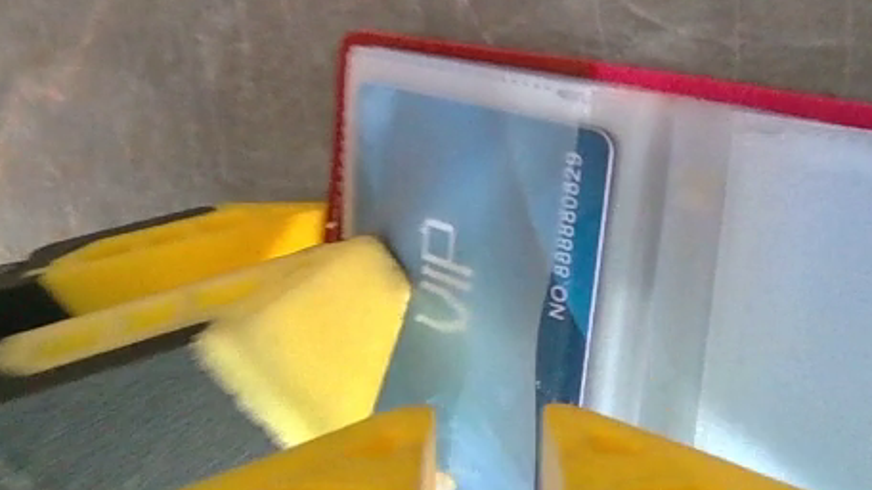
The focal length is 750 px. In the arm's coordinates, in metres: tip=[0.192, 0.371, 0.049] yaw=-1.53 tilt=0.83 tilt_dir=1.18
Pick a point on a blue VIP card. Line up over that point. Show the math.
Blue VIP card: pixel (482, 265)
Spot straight below the gripper: (620, 376)
Error right in the image ≈ -0.025 m
Error up in the image ≈ 0.013 m
Image right, in the arm's axes = (cos(yaw), sin(yaw)) = (cos(-1.53), sin(-1.53)) = (0.041, -0.999)
Image up, in the arm's axes = (-sin(yaw), cos(yaw)) = (0.999, 0.041)
Move = error right × image right + error up × image up = -0.025 × (0.041, -0.999) + 0.013 × (0.999, 0.041) = (0.012, 0.026) m
Goal = tip + move = (0.192, 0.371) + (0.012, 0.026) = (0.204, 0.397) m
Length of the move = √(0.012² + 0.026²) = 0.029 m
Lined up already (within 0.02 m)? 0.029 ≥ 0.02, so no
